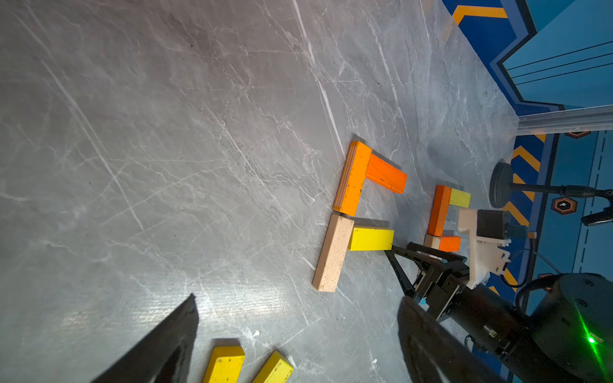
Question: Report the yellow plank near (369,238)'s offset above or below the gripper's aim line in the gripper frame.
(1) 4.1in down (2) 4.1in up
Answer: (1) 4.1in down

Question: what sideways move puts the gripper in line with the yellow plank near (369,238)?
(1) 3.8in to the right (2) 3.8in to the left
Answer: (1) 3.8in to the right

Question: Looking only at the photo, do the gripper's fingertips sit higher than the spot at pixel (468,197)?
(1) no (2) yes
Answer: (1) no

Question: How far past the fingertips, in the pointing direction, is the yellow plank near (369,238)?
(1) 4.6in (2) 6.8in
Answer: (2) 6.8in

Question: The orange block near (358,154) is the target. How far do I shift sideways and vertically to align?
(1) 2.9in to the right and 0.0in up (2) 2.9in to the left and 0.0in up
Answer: (1) 2.9in to the right and 0.0in up

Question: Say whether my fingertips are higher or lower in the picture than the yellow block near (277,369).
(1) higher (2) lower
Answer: (1) higher

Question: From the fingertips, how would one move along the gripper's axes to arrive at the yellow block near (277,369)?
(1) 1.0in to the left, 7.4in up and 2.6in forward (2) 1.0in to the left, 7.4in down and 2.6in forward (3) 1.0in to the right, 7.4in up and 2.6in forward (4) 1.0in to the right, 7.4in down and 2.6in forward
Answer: (2) 1.0in to the left, 7.4in down and 2.6in forward

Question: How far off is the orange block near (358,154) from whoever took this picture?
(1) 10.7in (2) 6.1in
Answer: (1) 10.7in

